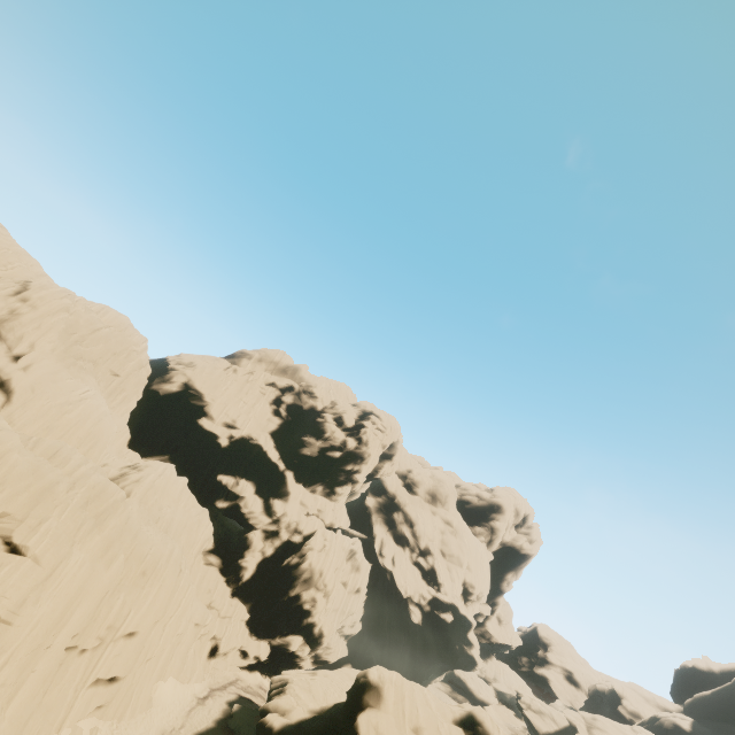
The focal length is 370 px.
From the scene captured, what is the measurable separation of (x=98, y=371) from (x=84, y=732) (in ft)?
104

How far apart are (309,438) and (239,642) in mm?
25463

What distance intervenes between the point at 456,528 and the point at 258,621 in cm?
4230

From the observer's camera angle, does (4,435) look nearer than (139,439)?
Yes

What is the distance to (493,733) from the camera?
24.1 metres

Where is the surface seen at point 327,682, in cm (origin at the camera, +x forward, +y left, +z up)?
(3203, 345, -2748)

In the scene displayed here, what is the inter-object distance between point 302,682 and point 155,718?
1091cm

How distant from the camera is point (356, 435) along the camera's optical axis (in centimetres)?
5875

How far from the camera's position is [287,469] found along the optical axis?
52875 millimetres

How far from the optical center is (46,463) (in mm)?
23328

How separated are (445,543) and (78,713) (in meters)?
58.0

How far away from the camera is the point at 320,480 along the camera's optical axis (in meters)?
55.0

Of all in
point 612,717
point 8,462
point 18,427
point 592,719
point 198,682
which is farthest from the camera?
point 612,717

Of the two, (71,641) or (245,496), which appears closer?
(71,641)

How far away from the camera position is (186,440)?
2037 inches

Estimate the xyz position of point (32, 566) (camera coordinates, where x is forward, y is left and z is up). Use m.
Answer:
(19.25, 17.54, -10.44)

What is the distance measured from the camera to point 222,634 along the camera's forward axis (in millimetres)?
38844

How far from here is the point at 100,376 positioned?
1655 inches

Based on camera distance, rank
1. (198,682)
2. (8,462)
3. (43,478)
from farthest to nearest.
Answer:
(198,682) > (43,478) > (8,462)

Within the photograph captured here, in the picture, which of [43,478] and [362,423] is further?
[362,423]

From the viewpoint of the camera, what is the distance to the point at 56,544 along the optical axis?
808 inches

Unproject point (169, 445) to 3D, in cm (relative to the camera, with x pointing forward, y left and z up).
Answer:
(5075, 2736, -1071)

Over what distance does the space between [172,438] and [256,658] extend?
29.1 meters
